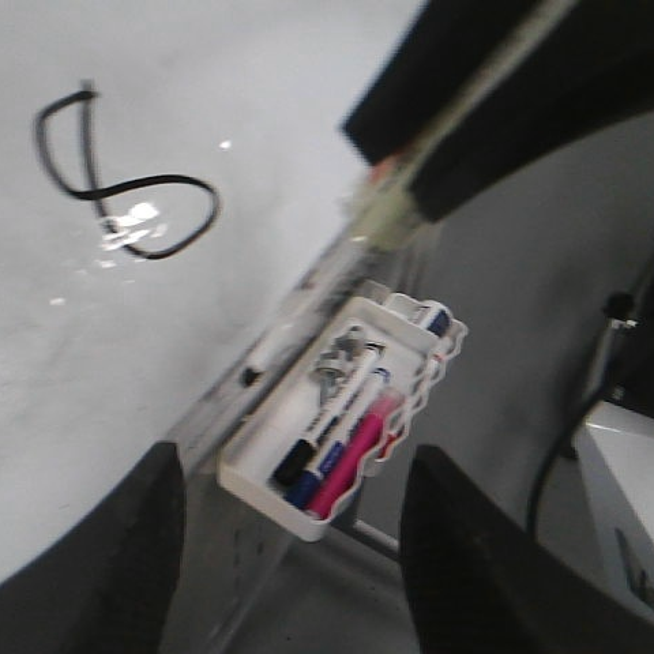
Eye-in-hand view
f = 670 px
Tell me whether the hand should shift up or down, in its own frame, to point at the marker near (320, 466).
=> Down
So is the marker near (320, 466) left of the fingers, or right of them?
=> right
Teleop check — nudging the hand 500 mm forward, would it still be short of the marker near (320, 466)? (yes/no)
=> No
